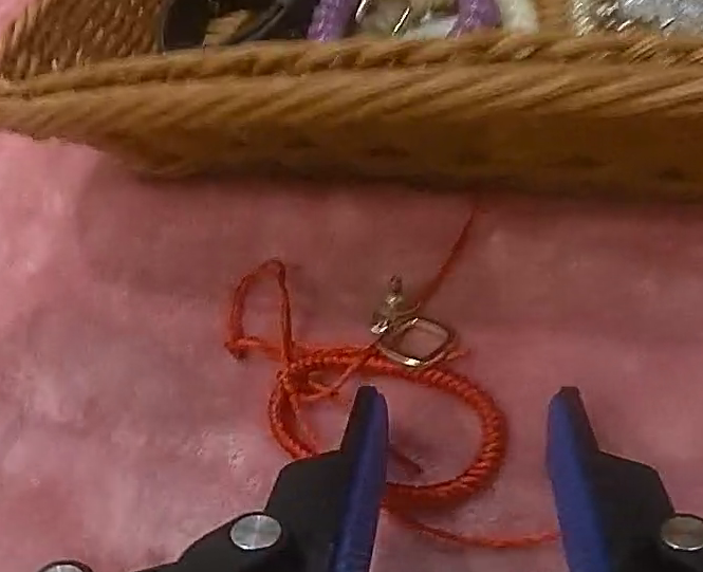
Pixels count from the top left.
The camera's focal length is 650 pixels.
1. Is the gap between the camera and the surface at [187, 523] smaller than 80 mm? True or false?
False.
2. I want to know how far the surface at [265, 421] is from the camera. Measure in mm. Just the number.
147
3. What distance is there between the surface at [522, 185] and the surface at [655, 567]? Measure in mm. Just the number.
99
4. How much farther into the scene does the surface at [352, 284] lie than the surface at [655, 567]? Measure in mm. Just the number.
88
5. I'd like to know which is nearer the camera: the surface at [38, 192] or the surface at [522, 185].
surface at [522, 185]
